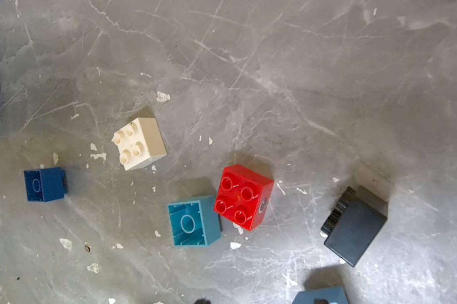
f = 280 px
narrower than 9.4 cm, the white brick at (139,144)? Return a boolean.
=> true
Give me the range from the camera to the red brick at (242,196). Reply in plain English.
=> 18.5 cm or so.
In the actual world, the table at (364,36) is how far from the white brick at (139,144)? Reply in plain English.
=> I'd say 17.8 cm.
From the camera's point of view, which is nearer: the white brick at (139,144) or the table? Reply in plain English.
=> The table is in front.
